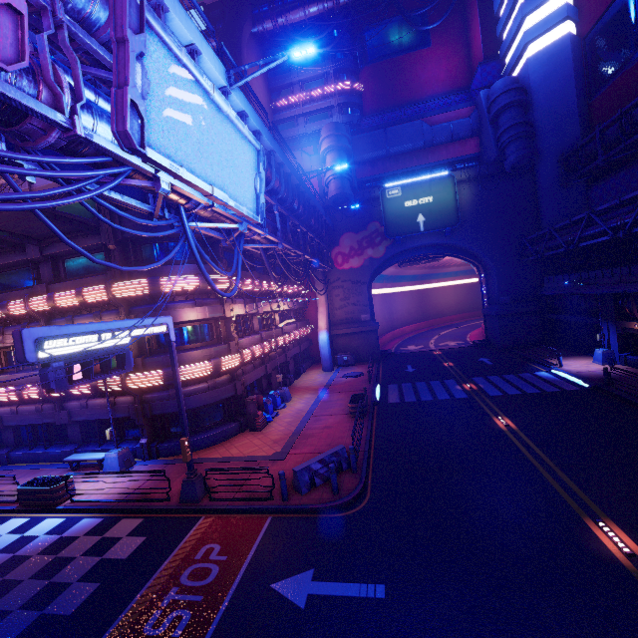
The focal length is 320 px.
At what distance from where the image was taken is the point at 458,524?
9.51 metres

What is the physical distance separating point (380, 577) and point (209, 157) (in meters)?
12.4

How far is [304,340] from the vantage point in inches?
1476

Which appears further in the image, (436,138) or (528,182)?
(436,138)

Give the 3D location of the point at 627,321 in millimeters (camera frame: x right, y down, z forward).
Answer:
(20099, 162, 20781)

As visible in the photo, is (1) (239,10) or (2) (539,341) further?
(1) (239,10)

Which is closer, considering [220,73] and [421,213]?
[220,73]

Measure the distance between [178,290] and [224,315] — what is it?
2.97 m

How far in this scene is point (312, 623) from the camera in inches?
281

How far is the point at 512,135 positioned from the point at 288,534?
114 feet

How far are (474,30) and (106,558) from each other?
5732 cm

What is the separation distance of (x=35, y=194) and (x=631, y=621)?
555 inches

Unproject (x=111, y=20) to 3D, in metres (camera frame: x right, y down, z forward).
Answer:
(-4.04, -5.81, 6.20)

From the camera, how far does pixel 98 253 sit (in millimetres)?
17766

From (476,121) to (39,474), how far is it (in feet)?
151

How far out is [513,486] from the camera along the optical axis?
10891mm

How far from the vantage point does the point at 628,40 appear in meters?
23.1

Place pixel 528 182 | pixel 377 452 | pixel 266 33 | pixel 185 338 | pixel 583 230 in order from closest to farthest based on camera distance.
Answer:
pixel 377 452 < pixel 185 338 < pixel 583 230 < pixel 528 182 < pixel 266 33

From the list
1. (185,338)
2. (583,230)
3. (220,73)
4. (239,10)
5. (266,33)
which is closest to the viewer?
(220,73)

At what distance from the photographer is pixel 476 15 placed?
37.5 m

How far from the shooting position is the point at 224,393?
18312mm

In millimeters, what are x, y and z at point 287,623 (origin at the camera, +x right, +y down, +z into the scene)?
(-711, 6899, 7227)

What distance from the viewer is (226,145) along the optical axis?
10430mm
